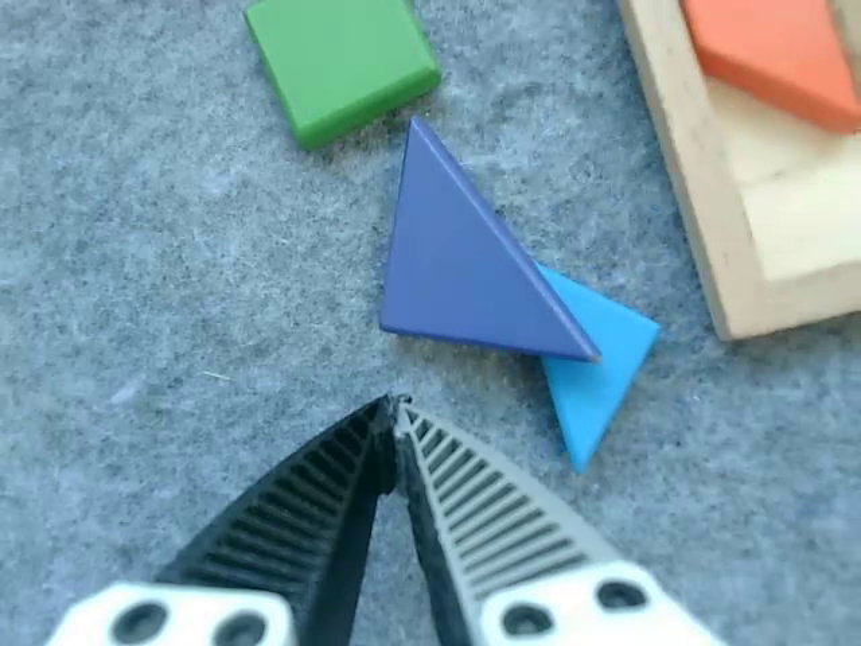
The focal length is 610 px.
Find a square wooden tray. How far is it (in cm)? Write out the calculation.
Position in the image: (767, 185)
Edges: (671, 176), (821, 130)
Size in pixels = √((821 − 671)² + (176 − 130)²) = 157 px
Physical size ≈ 3.2 cm
Distance = focal length × physical size / size in pixels = 610 × 3.2 / 157 = 12.4 cm
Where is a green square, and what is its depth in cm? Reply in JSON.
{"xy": [347, 61], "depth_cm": 13.5}
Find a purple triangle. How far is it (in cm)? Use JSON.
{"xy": [464, 283], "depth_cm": 12.1}
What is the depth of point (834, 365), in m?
0.12
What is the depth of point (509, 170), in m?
0.14
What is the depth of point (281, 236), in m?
0.14
